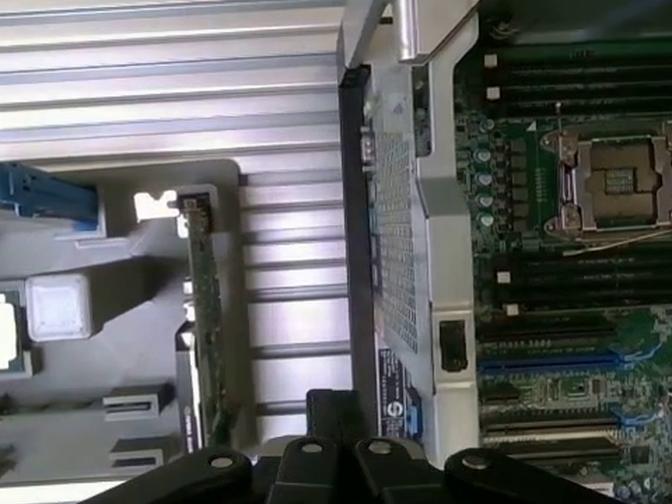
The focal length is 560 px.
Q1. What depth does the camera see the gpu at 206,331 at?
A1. 12.4 inches

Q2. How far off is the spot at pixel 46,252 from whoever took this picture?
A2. 14.0 inches

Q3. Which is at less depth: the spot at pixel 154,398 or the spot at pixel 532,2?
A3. the spot at pixel 532,2

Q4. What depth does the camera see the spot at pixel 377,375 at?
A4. 14.5 inches

